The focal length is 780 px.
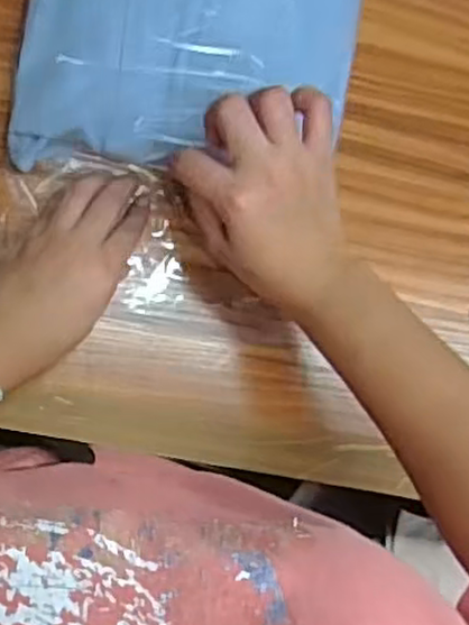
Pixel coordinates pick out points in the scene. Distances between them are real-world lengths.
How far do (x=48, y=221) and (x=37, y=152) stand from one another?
0.05m

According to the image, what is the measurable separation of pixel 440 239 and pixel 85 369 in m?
0.26

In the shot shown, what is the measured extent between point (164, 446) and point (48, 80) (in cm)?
23.8

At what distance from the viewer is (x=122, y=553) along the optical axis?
246 millimetres

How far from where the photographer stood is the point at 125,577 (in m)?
0.24

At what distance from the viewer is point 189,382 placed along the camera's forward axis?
51.7 cm

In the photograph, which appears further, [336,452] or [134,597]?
[336,452]

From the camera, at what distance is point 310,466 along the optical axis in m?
0.53

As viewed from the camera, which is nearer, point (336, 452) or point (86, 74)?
point (86, 74)

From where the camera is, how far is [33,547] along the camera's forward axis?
8.99 inches

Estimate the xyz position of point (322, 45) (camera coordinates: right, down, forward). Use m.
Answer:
(0.051, -0.163, 0.532)

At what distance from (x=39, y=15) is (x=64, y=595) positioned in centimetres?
38.2

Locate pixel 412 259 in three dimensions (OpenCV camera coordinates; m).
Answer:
(0.118, -0.032, 0.564)

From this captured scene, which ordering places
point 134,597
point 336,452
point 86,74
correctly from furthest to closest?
point 336,452
point 86,74
point 134,597

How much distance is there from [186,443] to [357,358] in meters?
0.14

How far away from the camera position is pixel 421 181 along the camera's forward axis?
0.58m

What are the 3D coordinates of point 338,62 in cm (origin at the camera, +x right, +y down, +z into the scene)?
(6.2, -15.5, 53.9)

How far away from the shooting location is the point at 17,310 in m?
0.42

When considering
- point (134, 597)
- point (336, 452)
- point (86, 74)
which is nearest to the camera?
point (134, 597)

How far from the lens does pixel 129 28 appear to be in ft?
1.62

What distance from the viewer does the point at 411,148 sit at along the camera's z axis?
0.58 m
